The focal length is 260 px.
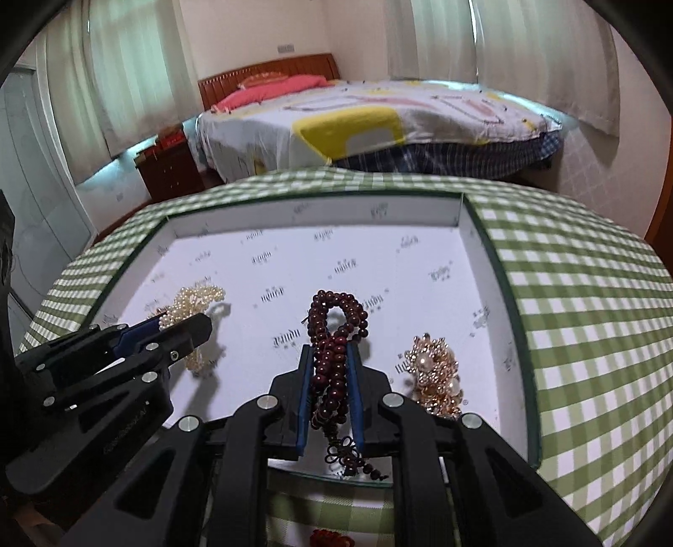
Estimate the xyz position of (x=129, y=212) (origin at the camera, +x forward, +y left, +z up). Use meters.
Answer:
(1.809, 1.858, 0.718)

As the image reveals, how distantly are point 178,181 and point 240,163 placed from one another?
4.548 feet

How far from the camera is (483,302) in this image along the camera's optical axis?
150mm

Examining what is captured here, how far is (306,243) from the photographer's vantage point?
0.735ft

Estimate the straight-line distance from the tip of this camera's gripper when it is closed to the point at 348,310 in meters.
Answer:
0.029

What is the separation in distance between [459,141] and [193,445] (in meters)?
0.712

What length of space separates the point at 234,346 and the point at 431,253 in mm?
163

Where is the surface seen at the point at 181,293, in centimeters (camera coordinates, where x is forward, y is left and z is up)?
(15.6, 10.0, -0.3)

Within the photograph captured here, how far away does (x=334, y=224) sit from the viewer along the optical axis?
0.237 metres

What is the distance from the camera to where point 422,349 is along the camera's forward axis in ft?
0.415

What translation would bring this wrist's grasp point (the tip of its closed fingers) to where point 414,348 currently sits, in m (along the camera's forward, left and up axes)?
(0.002, -0.046, 0.005)

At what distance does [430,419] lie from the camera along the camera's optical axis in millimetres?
66

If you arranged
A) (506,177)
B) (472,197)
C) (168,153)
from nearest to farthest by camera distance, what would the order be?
(472,197) < (506,177) < (168,153)

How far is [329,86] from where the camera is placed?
1609 millimetres

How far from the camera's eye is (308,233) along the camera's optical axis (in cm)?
23.4

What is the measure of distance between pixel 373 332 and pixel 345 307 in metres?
0.027

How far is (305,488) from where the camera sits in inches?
3.85

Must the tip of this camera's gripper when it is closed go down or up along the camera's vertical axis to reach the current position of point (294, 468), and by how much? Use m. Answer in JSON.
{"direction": "down", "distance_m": 0.051}

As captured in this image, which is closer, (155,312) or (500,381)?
(500,381)

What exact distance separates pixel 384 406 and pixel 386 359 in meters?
0.069

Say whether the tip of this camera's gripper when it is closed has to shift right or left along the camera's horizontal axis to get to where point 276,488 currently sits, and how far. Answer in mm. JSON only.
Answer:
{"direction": "left", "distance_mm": 27}

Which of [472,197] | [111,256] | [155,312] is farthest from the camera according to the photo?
[111,256]

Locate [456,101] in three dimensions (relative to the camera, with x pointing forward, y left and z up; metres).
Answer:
(0.619, -0.439, 0.640)

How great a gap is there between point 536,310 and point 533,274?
3.9 cm

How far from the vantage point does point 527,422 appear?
75 mm

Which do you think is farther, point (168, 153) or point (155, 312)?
point (168, 153)

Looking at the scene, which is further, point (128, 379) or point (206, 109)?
point (206, 109)
